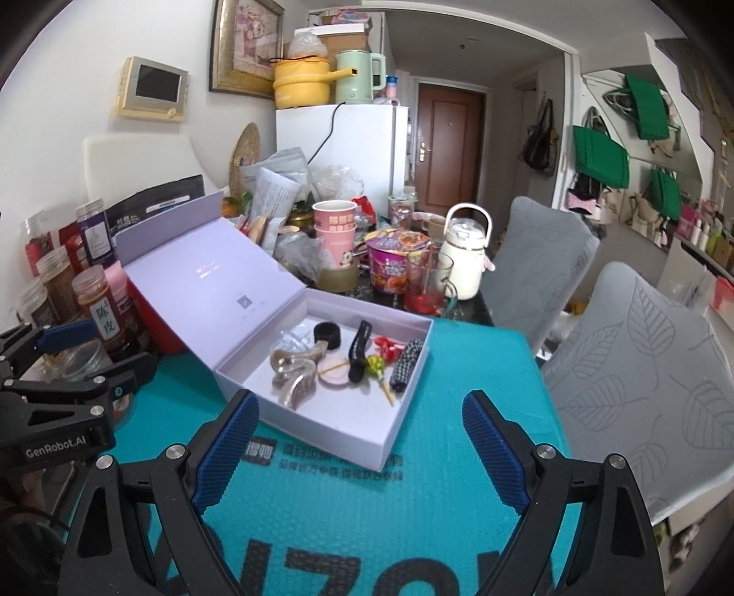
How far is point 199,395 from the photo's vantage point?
345mm

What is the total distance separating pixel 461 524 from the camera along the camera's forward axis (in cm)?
21.5

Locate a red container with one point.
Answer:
(154, 317)

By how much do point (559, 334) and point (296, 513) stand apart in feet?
5.649

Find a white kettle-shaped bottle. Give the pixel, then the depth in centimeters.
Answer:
(466, 257), 51.7 centimeters

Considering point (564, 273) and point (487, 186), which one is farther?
point (487, 186)

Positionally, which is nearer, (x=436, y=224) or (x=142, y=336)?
(x=142, y=336)

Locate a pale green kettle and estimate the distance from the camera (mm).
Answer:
(358, 80), 796 mm

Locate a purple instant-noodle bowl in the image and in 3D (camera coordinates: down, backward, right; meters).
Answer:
(392,264), at (-0.095, -0.548, 0.063)

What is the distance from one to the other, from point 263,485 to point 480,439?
10.19 inches

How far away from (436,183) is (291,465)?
3.976m

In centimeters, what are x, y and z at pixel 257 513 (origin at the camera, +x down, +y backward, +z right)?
(20.6, -22.2, -10.6)

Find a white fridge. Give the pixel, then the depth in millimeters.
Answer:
[358, 147], 923 millimeters

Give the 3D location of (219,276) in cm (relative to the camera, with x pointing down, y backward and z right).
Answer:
(-5.6, -39.3, -21.6)

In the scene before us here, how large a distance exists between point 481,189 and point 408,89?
1.664 m

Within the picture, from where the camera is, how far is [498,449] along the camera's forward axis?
77 mm

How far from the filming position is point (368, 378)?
38.5cm

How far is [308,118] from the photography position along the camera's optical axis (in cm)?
86.9

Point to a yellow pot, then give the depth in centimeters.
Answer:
(303, 83), 76.1 centimeters

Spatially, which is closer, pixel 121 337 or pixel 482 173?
pixel 121 337

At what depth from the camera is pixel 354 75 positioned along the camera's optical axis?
2.291ft

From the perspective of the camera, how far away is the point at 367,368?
39.6cm

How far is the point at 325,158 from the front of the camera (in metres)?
0.952
